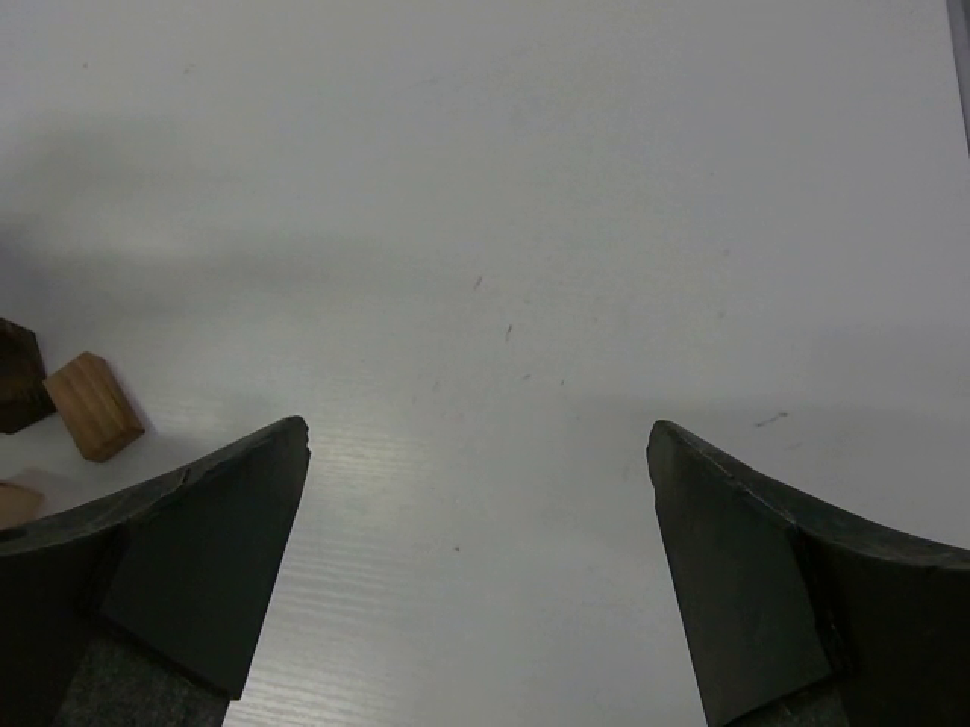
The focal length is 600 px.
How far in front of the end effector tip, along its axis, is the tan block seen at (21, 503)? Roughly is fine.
6 cm.
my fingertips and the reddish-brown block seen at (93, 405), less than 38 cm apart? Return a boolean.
True
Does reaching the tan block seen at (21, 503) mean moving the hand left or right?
Left.
